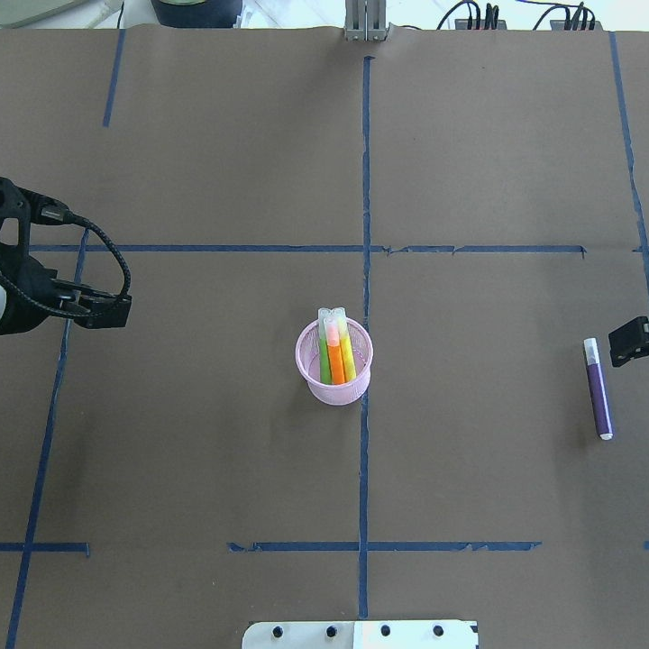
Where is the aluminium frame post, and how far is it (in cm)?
(363, 20), 99.4 cm
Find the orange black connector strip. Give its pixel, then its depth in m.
(479, 22), 1.125 m
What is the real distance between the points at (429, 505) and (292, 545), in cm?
17.2
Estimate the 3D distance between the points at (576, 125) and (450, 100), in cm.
19.9
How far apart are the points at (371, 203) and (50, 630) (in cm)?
67.2
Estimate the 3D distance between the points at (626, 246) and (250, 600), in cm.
68.5
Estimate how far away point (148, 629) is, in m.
0.719
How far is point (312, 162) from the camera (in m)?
0.945
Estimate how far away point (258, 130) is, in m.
0.974
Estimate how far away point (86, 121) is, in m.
0.974
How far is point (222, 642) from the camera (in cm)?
71.7
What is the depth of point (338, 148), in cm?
95.7
